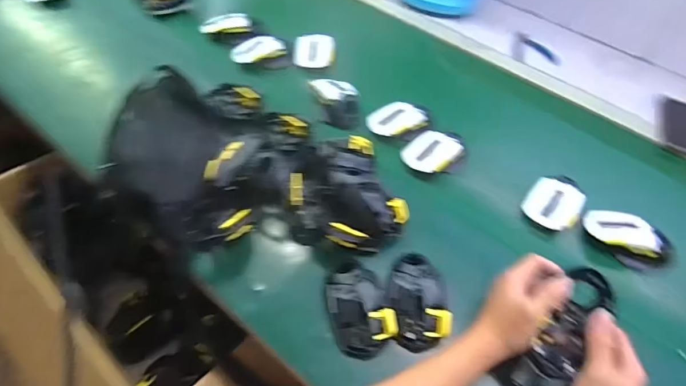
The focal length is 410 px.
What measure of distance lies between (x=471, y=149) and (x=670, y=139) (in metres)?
0.456

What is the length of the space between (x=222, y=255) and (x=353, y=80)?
826mm

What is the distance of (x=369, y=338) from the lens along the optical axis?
1.496 feet

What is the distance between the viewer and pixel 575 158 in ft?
2.949

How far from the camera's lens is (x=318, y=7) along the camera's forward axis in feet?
3.770

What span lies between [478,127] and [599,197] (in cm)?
33.9

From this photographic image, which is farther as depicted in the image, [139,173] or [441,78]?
[441,78]

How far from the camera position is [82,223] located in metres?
0.753

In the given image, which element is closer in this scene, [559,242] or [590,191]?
[559,242]

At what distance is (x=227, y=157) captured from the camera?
53.6 cm

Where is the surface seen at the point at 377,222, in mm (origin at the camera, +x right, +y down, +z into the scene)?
(44, 38, 520)

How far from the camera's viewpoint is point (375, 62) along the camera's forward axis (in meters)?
1.174

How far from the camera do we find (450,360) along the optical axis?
396 mm

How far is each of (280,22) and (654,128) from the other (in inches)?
36.68

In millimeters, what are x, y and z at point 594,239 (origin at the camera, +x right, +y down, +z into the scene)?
(353, 65, 568)

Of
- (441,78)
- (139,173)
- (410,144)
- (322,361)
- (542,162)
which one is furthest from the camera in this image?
(441,78)

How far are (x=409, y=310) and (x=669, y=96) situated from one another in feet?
2.386

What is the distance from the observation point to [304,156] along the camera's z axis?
57.3cm

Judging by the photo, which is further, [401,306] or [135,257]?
[135,257]

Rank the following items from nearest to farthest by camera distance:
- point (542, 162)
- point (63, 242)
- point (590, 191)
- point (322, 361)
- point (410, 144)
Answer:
point (322, 361), point (410, 144), point (63, 242), point (590, 191), point (542, 162)

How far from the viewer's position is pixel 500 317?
421 mm

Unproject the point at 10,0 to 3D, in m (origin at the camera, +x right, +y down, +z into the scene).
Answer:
(-0.642, -0.371, 0.796)

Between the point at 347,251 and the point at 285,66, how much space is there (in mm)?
402
